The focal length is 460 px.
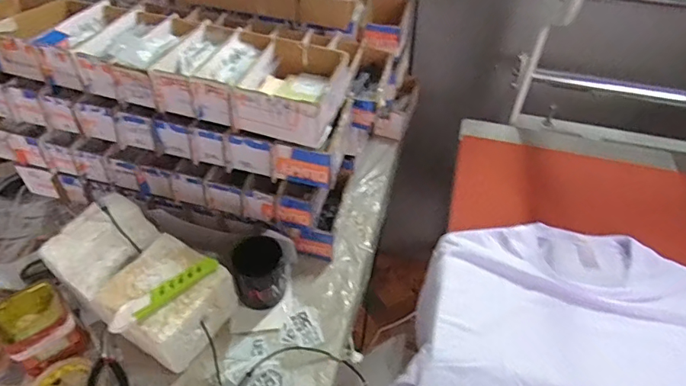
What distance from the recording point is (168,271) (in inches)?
26.84

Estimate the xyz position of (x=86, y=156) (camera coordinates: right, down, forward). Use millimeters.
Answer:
(-442, -64, 797)

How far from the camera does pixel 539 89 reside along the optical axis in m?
1.033

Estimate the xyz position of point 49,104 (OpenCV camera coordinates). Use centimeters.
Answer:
(-47.7, -14.3, 75.0)

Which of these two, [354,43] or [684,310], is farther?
[354,43]

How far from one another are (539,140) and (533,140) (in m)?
0.020

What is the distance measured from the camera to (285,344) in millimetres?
722

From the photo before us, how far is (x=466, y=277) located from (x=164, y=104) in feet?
1.702

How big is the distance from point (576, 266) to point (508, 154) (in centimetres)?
25.6

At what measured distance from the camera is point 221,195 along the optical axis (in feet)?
2.486

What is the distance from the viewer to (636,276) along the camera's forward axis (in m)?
0.658

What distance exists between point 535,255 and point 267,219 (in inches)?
16.75

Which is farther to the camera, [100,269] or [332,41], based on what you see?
[332,41]

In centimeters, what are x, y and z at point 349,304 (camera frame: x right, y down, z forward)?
(1.1, 18.8, 77.7)

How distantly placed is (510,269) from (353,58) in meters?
0.488

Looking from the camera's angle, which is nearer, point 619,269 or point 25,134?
point 619,269

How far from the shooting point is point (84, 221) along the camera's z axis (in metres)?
0.693

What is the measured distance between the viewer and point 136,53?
2.316ft

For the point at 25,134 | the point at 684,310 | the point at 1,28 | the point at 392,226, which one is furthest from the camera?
the point at 392,226

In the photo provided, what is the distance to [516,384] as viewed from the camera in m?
0.564

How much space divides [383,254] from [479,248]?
3.150 feet

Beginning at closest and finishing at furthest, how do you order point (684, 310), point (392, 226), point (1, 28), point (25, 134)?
point (684, 310) < point (1, 28) < point (25, 134) < point (392, 226)

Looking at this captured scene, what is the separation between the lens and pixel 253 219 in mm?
794
